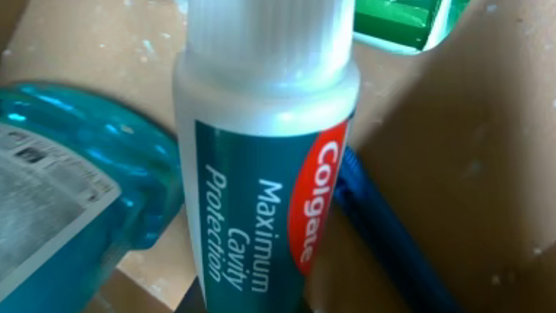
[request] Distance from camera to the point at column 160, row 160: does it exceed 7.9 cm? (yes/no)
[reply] yes
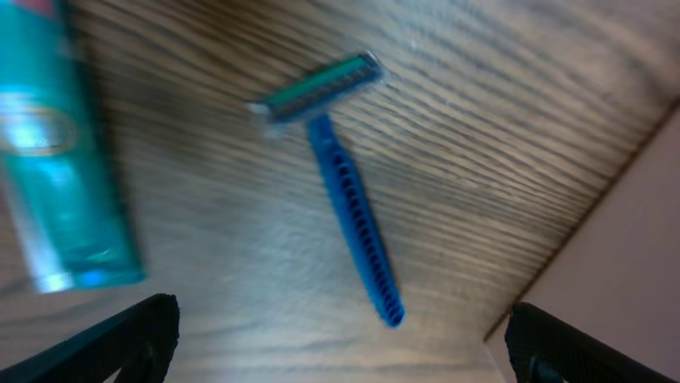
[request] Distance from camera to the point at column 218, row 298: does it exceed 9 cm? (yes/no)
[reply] yes
